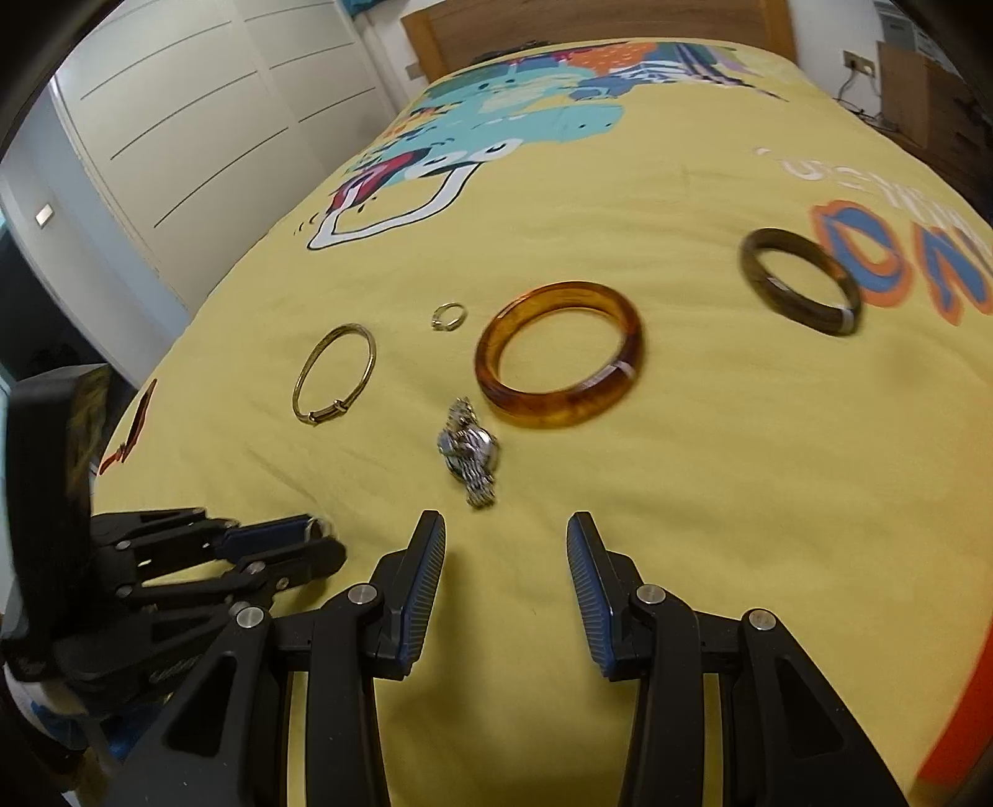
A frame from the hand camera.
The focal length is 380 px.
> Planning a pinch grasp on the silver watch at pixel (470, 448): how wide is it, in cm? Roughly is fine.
2 centimeters wide.
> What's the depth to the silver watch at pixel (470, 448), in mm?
That's 153 millimeters.
